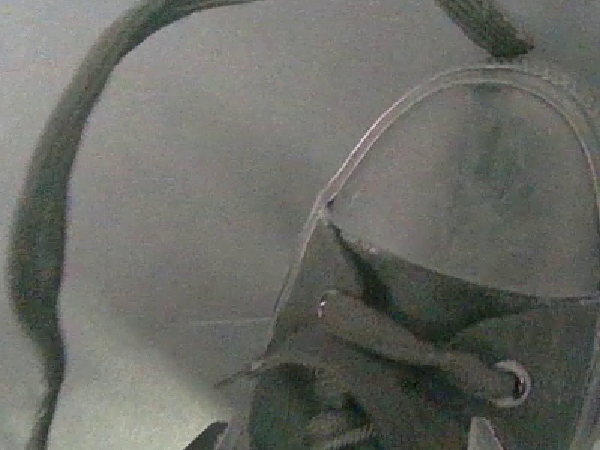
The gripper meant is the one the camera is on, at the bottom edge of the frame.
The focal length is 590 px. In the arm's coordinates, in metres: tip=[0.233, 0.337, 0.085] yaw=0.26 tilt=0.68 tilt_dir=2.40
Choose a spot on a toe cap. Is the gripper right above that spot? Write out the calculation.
Toe cap: at (483, 198)
Going straight down, the gripper lands at: (407, 421)
Error right in the picture ≈ 0.015 m
Error up in the picture ≈ 0.046 m
Picture right, in the arm's axes = (cos(yaw), sin(yaw)) = (cos(0.26), sin(0.26)) = (0.966, 0.257)
Picture up, in the arm's axes = (-sin(yaw), cos(yaw)) = (-0.257, 0.966)
Move = error right × picture right + error up × picture up = 0.015 × (0.966, 0.257) + 0.046 × (-0.257, 0.966) = (0.003, 0.048) m
New position = tip + move = (0.233, 0.337) + (0.003, 0.048) = (0.236, 0.385) m
Distance to move = √(0.003² + 0.048²) = 0.048 m
Lined up (within 0.02 m)? 0.048 ≥ 0.02, so no
